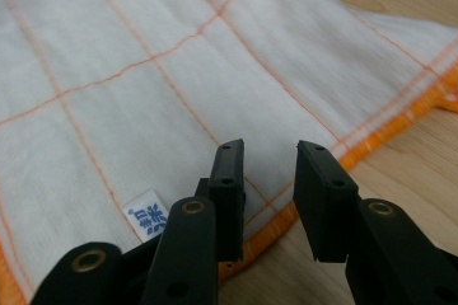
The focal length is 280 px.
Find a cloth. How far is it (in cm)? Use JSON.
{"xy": [131, 81], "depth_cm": 13.5}
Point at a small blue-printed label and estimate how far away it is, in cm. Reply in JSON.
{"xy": [148, 220], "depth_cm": 9.2}
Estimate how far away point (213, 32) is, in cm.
15.2
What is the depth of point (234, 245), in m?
0.076
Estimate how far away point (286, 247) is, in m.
0.105
